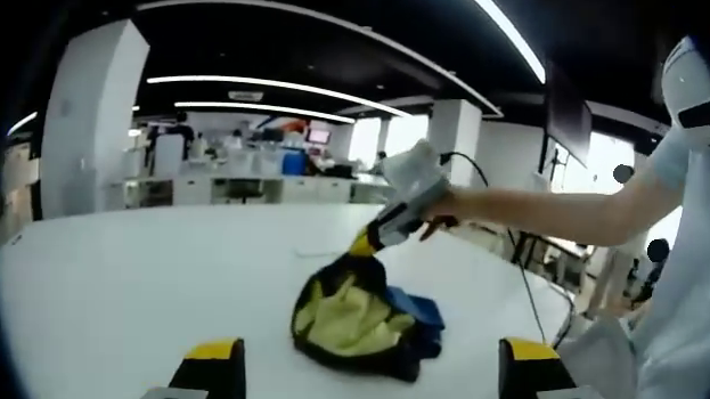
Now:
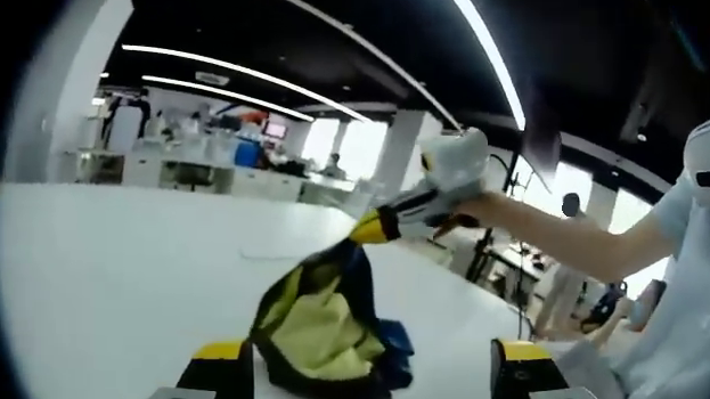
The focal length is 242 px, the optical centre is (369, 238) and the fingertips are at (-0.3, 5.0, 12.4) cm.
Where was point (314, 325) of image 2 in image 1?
[339, 316]
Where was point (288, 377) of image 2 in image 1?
[325, 357]
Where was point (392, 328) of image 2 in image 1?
[425, 306]
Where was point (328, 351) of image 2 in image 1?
[357, 332]
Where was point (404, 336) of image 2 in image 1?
[435, 313]
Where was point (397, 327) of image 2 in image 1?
[429, 305]
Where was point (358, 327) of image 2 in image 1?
[385, 306]
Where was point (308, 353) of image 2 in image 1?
[338, 338]
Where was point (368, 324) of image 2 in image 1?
[393, 307]
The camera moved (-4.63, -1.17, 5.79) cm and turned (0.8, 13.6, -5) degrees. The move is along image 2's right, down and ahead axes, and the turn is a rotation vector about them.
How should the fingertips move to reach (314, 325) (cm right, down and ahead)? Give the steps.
Same point in image 1: (339, 316)
Lens distortion: too large to triangulate
Estimated depth ≈ 25.9 cm
Right of the camera ≈ -6.3 cm
Down from the camera ≈ 10.0 cm
From the fingertips = (right, down, depth) − fingertips = (-6.3, 10.0, 25.9) − (-0.3, 5.0, 12.4) = (-6.0, 5.0, 13.5) cm
Would the fingertips close on that exact spot? no
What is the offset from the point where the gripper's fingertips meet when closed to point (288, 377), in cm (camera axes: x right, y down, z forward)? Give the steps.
Same point in image 1: (325, 357)
Lens distortion: too large to triangulate
Estimated depth ≈ 22.0 cm
Right of the camera ≈ -8.7 cm
Down from the camera ≈ 15.1 cm
From the fingertips = (right, down, depth) − fingertips = (-8.7, 15.1, 22.0) − (-0.3, 5.0, 12.4) = (-8.4, 10.1, 9.6) cm
Would the fingertips close on that exact spot? no
